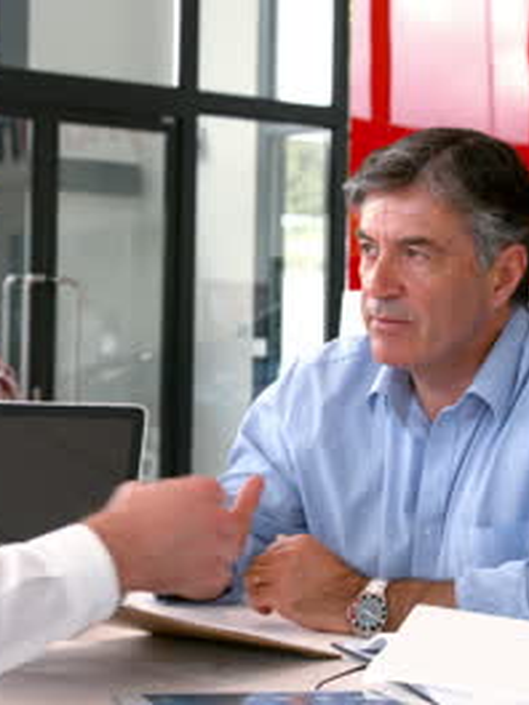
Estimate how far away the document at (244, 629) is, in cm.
177.2
